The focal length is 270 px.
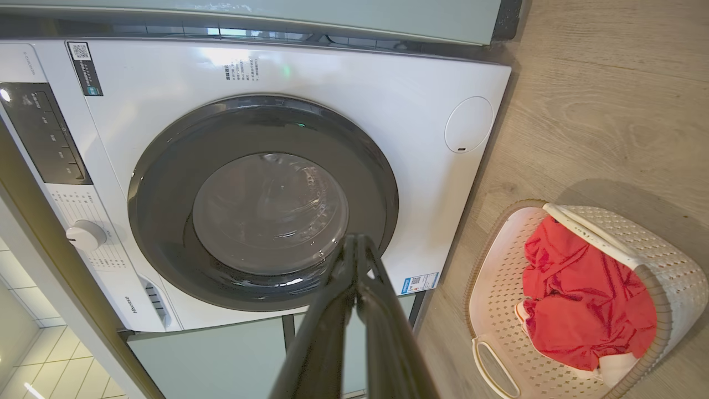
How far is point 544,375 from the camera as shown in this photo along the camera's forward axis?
0.417 metres

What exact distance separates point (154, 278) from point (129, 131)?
31.3cm

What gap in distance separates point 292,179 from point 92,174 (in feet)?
1.053

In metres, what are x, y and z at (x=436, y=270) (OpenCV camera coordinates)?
(0.241, 0.206, 0.774)

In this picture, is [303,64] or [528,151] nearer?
[303,64]

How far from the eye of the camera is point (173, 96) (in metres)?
0.402

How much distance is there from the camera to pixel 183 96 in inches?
15.95

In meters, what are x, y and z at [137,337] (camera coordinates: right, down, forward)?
(-0.510, 0.332, 0.635)

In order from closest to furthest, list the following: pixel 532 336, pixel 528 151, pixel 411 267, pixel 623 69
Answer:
pixel 623 69 < pixel 532 336 < pixel 528 151 < pixel 411 267

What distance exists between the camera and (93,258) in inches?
19.84

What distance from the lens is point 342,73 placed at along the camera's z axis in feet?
1.461

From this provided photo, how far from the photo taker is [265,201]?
21.51 inches

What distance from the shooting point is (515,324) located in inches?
19.09

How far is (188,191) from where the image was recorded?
46.3 centimetres

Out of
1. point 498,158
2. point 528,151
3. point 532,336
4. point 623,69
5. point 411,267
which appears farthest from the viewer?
point 411,267

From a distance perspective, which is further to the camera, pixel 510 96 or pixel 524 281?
pixel 510 96

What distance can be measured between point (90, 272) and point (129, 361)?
0.301 meters

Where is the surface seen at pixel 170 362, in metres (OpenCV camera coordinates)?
(-0.475, 0.433, 0.703)

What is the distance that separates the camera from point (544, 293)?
0.430 metres

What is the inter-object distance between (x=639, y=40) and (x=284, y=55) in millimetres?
495

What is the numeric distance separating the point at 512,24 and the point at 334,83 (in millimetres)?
352

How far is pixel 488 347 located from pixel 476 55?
1.722 feet

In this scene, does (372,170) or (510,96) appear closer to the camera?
(372,170)
